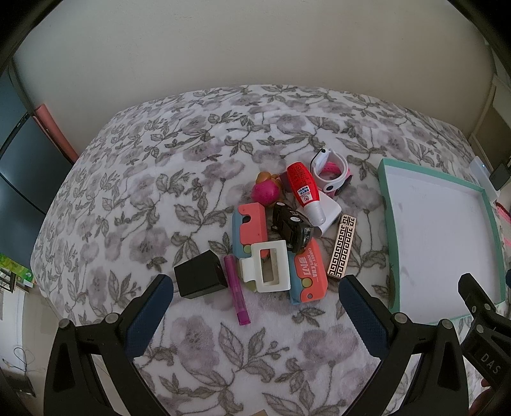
Q: Could a parallel gripper set to 50 mm close around the pink ball at pixel (x=265, y=192)? Reply YES or NO.
A: YES
Q: How far does the camera sit from the black cube at pixel (x=199, y=276)?
A: Around 200 mm.
Q: How far from the camera would you say the pink ball at pixel (x=265, y=192) is?
A: 236 mm.
